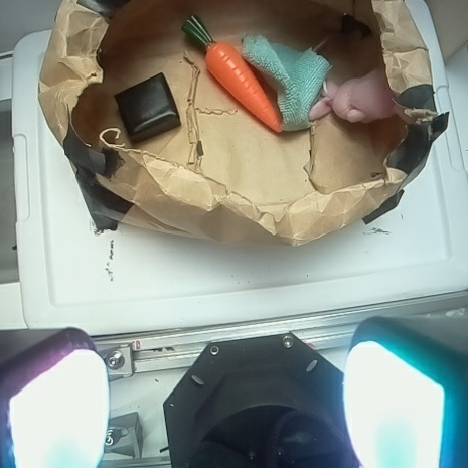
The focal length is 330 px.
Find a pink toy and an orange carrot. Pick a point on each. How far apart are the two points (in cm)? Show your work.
Pink toy: at (364, 97), depth ≈ 25.7 cm
Orange carrot: at (245, 72), depth ≈ 28.7 cm
Gap across the image ≈ 9.8 cm
Depth gap = 28.7 − 25.7 = 3.0 cm
Total distance = √(gap across the image² + depth gap²) = √(9.8² + 3.0²) = 10.2 cm
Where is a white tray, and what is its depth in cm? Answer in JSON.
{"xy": [241, 273], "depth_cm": 29.2}
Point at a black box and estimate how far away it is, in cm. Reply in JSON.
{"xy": [148, 105], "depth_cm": 28.2}
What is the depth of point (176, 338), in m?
0.288
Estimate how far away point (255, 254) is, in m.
0.293
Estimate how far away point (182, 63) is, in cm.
31.0
